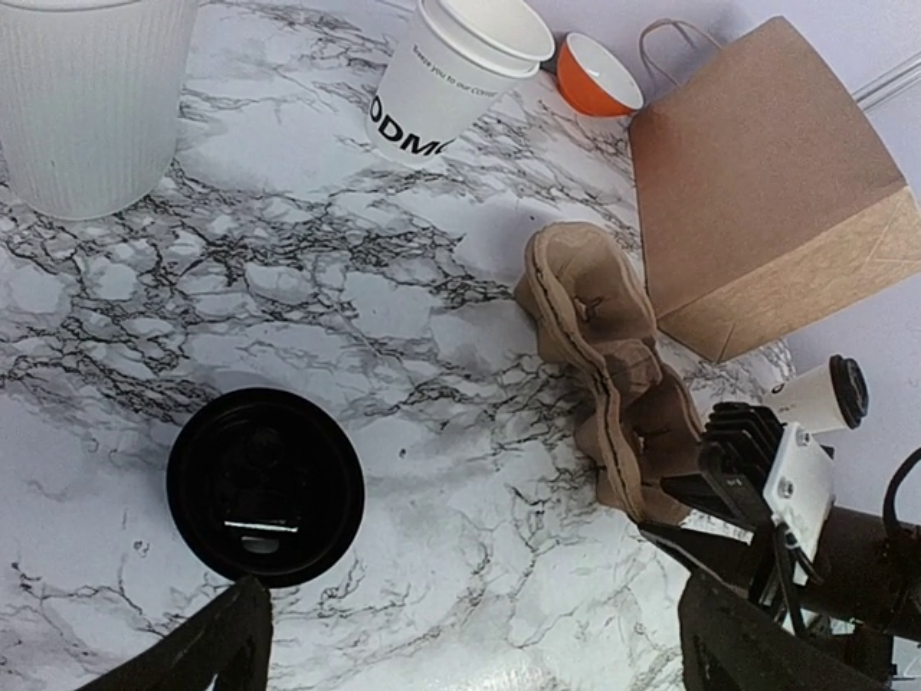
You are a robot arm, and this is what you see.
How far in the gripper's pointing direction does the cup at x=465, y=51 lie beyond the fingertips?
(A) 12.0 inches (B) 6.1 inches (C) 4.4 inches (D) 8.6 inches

(D) 8.6 inches

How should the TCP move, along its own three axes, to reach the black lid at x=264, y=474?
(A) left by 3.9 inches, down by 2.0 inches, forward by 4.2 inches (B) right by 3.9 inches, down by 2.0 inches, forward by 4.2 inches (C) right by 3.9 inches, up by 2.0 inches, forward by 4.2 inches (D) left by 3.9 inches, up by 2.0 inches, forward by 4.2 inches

(A) left by 3.9 inches, down by 2.0 inches, forward by 4.2 inches

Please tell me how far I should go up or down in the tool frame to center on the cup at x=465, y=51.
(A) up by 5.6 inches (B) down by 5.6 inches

(A) up by 5.6 inches

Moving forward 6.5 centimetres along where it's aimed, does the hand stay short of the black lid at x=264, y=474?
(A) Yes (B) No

(A) Yes

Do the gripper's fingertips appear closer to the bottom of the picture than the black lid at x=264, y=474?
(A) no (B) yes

(B) yes

